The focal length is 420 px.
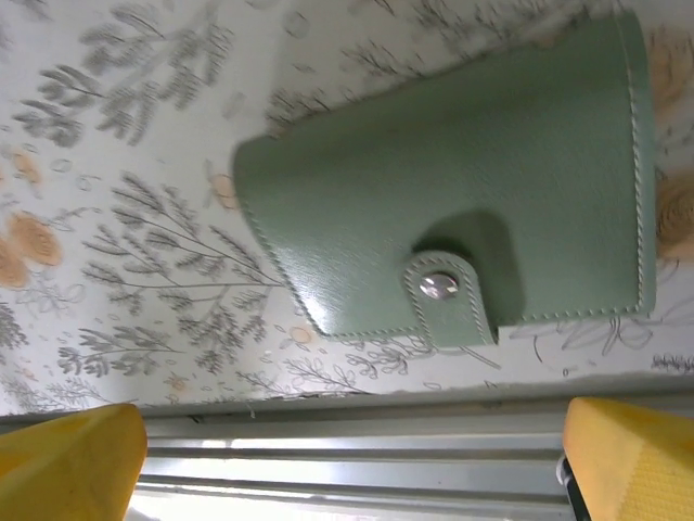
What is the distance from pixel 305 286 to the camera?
0.454 ft

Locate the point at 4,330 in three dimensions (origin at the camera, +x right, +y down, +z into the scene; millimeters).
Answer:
(-215, 44, 261)

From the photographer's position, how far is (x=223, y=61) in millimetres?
129

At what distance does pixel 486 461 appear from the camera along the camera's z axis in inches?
7.32

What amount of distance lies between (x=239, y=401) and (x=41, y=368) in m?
0.151

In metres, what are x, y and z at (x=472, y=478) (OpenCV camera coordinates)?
(0.056, 0.100, 0.193)

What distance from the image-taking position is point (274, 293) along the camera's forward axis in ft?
0.567

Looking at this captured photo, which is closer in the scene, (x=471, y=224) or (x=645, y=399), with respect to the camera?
(x=471, y=224)

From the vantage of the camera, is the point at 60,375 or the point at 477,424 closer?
the point at 477,424

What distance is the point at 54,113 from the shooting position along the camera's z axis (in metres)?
0.160

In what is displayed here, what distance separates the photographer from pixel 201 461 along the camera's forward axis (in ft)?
0.878

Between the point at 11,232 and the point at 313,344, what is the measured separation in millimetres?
162

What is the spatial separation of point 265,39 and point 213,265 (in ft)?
0.298

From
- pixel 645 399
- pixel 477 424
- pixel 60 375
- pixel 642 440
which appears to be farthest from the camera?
pixel 60 375

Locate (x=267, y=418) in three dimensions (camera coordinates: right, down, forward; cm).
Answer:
(-4.4, 8.5, 22.6)

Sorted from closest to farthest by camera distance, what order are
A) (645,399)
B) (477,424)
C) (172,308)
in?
1. (645,399)
2. (477,424)
3. (172,308)

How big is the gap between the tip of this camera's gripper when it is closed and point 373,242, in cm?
4.8

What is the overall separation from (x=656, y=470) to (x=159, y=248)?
17.7 centimetres

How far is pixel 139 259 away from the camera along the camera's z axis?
0.188 meters

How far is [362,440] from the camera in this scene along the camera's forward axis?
0.199 meters

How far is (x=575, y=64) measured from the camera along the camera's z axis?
0.287 ft

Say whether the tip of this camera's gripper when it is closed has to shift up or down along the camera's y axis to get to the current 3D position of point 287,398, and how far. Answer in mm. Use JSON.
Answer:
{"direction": "down", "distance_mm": 32}

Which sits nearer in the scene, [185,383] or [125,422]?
[125,422]

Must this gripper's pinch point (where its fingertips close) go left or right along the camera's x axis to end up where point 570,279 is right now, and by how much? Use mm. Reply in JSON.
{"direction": "right", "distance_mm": 57}

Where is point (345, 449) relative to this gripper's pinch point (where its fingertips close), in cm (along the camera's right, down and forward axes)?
(-0.4, 6.1, 12.1)
